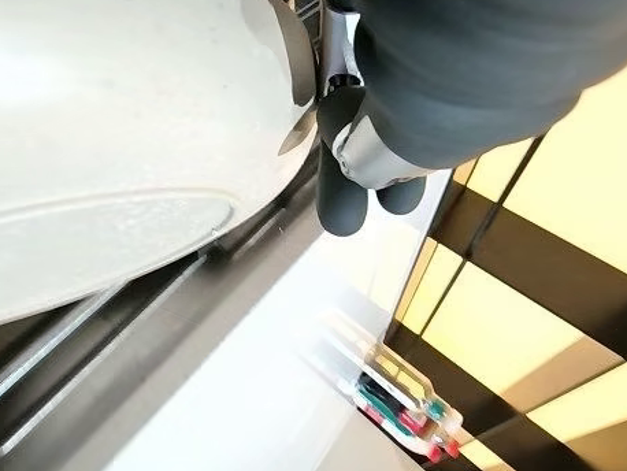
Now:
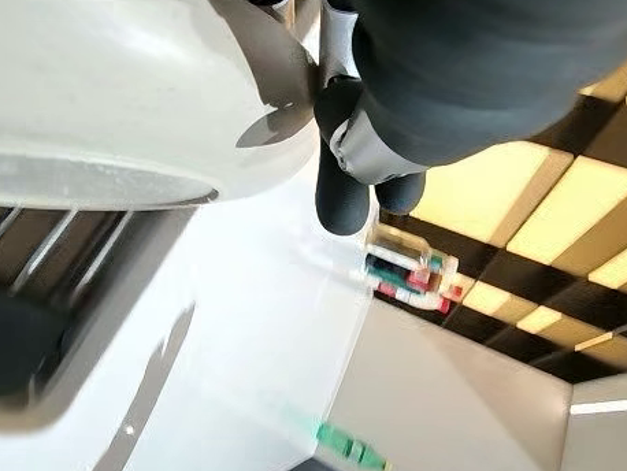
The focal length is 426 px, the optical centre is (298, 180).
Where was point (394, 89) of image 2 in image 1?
on the gripper
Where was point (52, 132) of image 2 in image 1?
moved
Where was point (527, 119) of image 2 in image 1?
on the gripper
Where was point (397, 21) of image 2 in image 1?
on the gripper
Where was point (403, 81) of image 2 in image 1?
on the gripper
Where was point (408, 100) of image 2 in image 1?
on the gripper
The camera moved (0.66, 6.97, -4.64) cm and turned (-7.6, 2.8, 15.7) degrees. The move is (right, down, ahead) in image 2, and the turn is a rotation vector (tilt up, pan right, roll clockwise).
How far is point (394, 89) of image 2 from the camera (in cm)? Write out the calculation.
Same point in image 1: it moves with the camera, so can't triangulate
Depth ≈ 7.0 cm
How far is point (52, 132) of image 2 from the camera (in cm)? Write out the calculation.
Same point in image 1: it moved, so can't triangulate
Depth ≈ 8.1 cm
